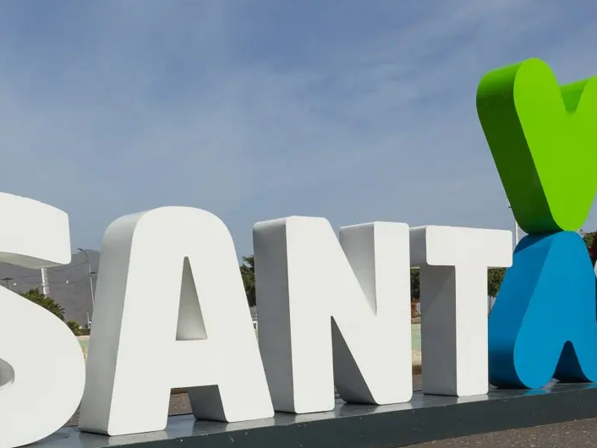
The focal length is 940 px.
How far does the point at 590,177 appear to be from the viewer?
339 inches

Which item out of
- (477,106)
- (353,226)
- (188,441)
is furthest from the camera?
(477,106)

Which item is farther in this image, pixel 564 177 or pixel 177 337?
pixel 564 177

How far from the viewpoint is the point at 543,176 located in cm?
804

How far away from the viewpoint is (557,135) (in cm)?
826

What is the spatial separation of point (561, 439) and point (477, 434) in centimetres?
62

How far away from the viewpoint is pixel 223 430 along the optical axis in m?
5.77

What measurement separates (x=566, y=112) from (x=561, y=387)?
2.51m

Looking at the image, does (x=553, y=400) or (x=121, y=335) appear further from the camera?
(x=553, y=400)

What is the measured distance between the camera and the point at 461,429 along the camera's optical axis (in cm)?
681

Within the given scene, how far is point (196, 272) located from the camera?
6011 mm

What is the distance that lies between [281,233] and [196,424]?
1358mm

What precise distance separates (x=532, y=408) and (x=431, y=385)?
80 centimetres

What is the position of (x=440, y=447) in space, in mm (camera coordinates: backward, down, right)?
(-6435, 1532, 977)

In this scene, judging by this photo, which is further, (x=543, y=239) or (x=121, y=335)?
(x=543, y=239)

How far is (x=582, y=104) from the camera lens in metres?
8.55

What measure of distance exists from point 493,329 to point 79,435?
3.58 m

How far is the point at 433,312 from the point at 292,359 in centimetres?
153

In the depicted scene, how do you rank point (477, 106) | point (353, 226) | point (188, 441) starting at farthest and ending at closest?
point (477, 106) → point (353, 226) → point (188, 441)

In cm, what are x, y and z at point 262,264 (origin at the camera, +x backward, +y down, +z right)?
(-656, 28, -25)

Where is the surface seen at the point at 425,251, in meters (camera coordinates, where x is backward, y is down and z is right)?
(-7.01, 0.21, 0.95)

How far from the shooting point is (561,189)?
8232 mm

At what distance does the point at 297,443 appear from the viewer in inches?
237
